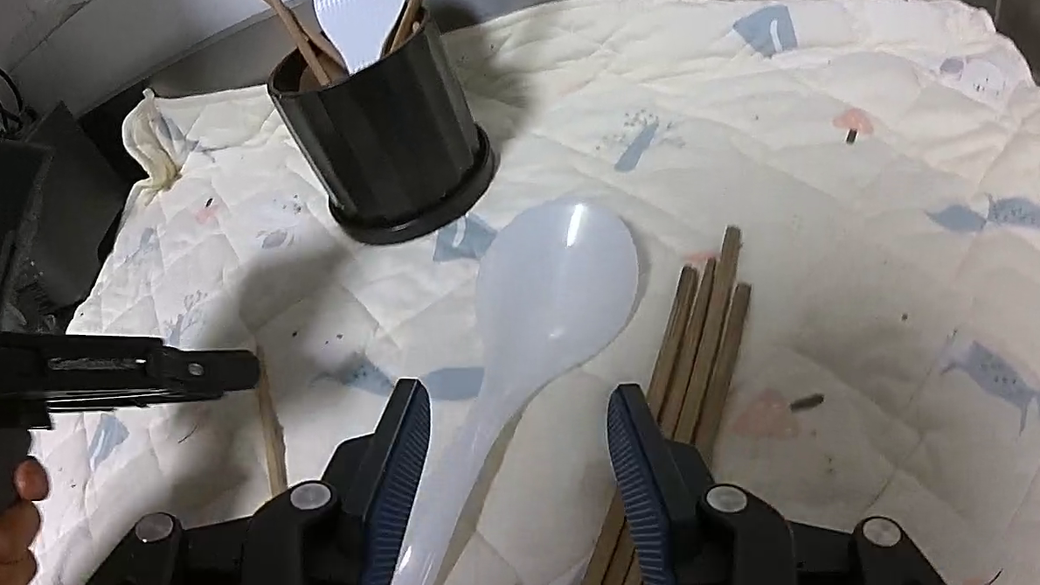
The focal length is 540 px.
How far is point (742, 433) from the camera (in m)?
0.184
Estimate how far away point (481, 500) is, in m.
0.197
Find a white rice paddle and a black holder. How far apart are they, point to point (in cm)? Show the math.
White rice paddle: at (558, 276), depth ≈ 26.5 cm
Black holder: at (398, 150), depth ≈ 27.7 cm
Offset in the image plane ≈ 10.6 cm
Depth offset = 27.7 - 26.5 = 1.2 cm
Distance = sqrt(offset in the image plane^2 + depth offset^2) = sqrt(10.6^2 + 1.2^2) = 10.7 cm
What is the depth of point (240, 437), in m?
0.246
